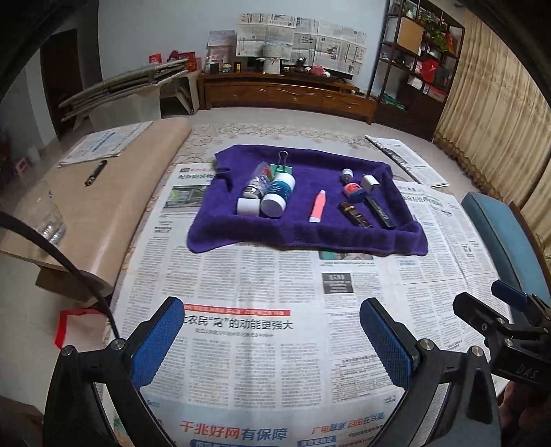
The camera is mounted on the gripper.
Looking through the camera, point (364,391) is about 17.4 centimetres away.
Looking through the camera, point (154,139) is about 38.9 centimetres away.
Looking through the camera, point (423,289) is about 25.8 centimetres away.
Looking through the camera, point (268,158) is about 39.8 centimetres away.
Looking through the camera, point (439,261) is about 29.3 centimetres away.
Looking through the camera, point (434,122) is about 178.7 centimetres away.
